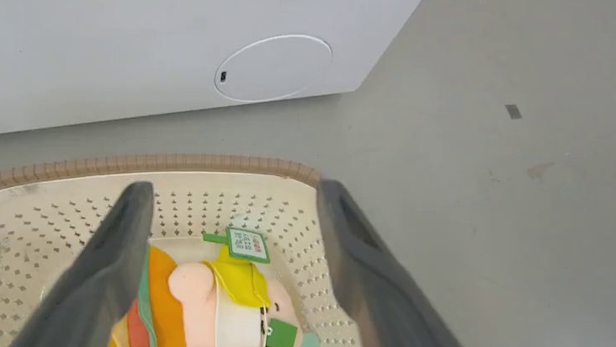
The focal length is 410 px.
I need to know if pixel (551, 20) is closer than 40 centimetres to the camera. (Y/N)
N
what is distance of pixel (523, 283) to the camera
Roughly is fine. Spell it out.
forty-eight centimetres
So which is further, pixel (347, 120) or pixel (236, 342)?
pixel (347, 120)
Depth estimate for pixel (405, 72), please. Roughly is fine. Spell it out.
fifty-five centimetres
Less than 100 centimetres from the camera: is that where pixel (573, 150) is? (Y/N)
Y
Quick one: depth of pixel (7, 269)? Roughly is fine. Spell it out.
thirty centimetres
